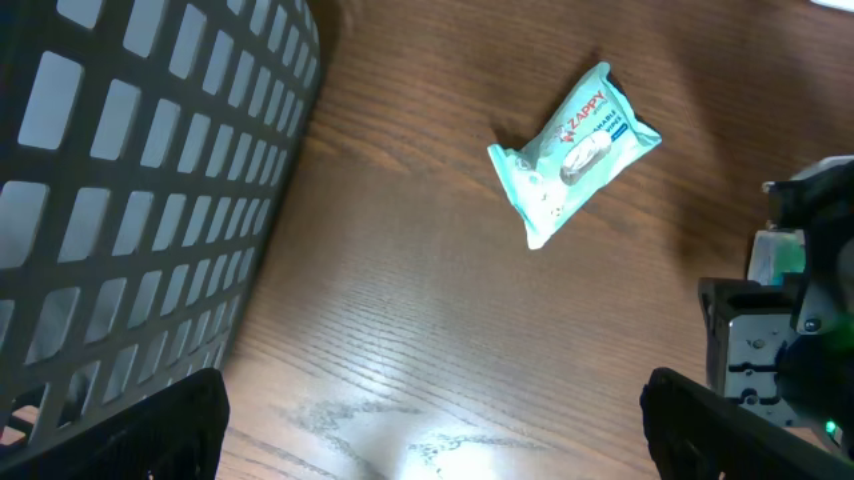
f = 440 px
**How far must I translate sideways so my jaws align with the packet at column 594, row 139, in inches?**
right: 4.4 inches

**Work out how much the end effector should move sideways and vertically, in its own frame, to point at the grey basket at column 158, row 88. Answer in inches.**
left: 3.9 inches and up: 2.1 inches

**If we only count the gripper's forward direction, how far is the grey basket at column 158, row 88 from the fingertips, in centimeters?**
9.5 centimeters

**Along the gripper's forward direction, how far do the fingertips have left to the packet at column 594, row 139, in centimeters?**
22.8 centimeters

